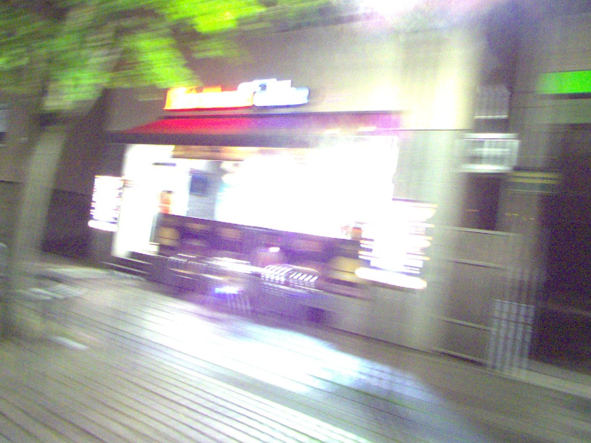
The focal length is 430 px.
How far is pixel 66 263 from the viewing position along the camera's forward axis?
1003 cm

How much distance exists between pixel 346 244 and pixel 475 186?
9.40 ft

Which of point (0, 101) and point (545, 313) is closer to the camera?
point (0, 101)

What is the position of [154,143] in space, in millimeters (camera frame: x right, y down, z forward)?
(-2499, -1330, 7547)

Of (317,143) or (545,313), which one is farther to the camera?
(545,313)

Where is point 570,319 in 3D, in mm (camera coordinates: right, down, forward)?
(8882, 3056, 13951)

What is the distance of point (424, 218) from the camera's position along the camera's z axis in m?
6.55

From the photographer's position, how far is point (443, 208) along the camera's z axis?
6.42 metres

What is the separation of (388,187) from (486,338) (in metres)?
2.56

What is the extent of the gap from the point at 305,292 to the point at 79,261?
6.38m

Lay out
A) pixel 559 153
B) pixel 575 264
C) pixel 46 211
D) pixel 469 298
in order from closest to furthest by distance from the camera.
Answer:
pixel 469 298, pixel 559 153, pixel 46 211, pixel 575 264

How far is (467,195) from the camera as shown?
24.9 ft

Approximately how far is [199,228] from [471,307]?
539cm

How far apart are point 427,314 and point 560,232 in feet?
138

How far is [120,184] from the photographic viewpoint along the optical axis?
33.2 feet

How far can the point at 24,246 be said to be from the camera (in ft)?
14.0

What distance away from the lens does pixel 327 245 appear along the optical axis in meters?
7.42

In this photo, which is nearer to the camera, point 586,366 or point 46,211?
point 586,366

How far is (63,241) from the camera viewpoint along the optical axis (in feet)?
44.6

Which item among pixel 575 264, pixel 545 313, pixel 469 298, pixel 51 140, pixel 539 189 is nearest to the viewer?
pixel 51 140

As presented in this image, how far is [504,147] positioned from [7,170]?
13.3 m

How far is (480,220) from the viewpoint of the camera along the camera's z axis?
939cm

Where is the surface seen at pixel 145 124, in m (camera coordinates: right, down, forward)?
(-3.48, -2.16, 9.88)
